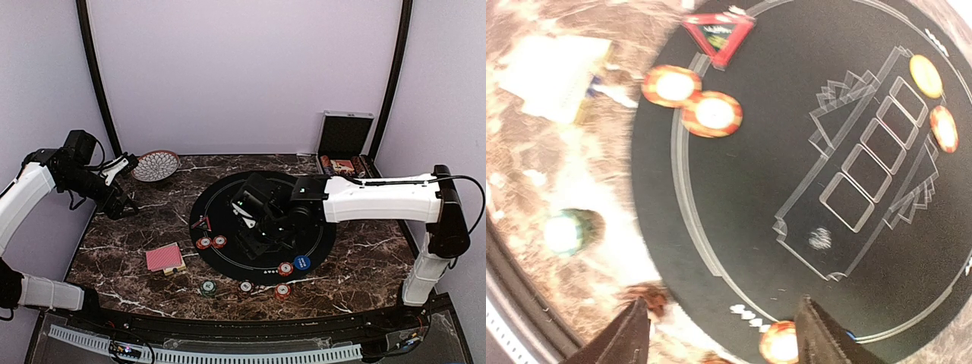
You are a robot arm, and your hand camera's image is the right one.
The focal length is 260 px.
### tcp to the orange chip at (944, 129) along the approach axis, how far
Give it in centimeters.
Approx. 16.0 centimeters.

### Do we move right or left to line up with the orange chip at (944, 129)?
Easy: right.

